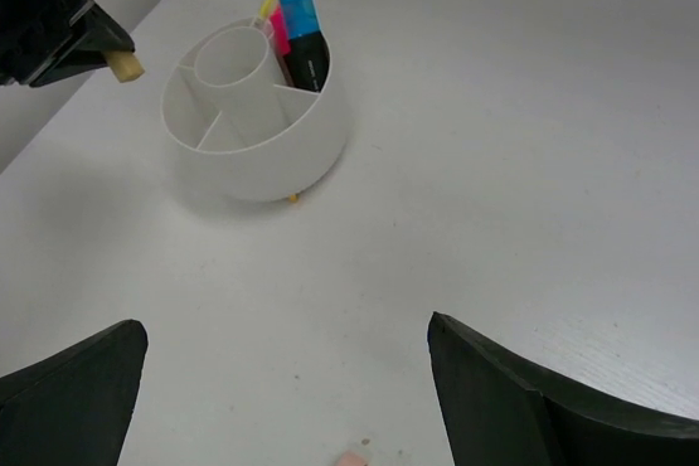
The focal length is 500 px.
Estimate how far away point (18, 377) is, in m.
0.097
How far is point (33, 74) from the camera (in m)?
0.292
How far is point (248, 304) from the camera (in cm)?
42.0
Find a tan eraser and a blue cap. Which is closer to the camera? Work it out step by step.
Tan eraser: pixel (122, 62), depth ≈ 34.9 cm
Blue cap: pixel (296, 3), depth ≈ 38.4 cm
Comparison: 34.9 < 38.4
Closer: tan eraser
